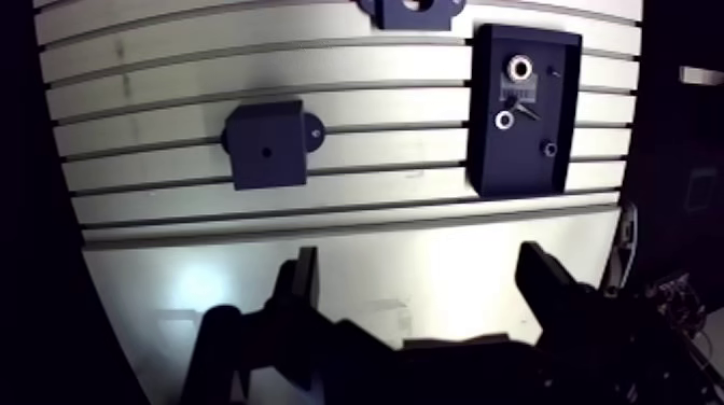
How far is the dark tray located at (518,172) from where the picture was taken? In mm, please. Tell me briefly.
Along the camera's viewing axis, the dark tray located at (518,172) is 501 millimeters out.
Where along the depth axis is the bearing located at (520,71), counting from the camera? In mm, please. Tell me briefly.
The bearing located at (520,71) is at a depth of 440 millimeters.
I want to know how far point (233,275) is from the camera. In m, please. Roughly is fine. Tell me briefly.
The estimated depth of point (233,275) from the camera is 0.53 meters.
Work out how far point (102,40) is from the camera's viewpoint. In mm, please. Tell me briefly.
The camera is separated from point (102,40) by 393 millimeters.
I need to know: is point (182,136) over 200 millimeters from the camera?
Yes
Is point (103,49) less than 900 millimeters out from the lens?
Yes
